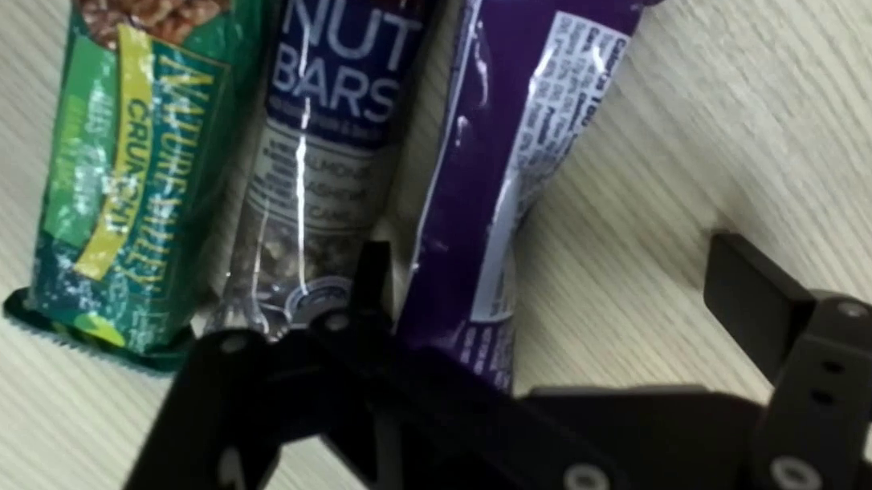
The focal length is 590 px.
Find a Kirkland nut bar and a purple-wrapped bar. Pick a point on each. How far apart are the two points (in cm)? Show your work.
Kirkland nut bar: pixel (330, 129), depth ≈ 13.4 cm
Purple-wrapped bar: pixel (482, 137), depth ≈ 12.9 cm
Offset in the image plane ≈ 3.4 cm
Depth offset = 13.4 - 12.9 = 0.5 cm
Distance = sqrt(offset in the image plane^2 + depth offset^2) = sqrt(3.4^2 + 0.5^2) = 3.4 cm
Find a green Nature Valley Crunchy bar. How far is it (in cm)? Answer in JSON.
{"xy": [152, 177], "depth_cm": 13.5}
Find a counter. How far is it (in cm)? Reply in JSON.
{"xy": [788, 113], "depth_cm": 14.6}
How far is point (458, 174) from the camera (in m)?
0.13
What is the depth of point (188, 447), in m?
0.09
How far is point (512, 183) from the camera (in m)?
0.13
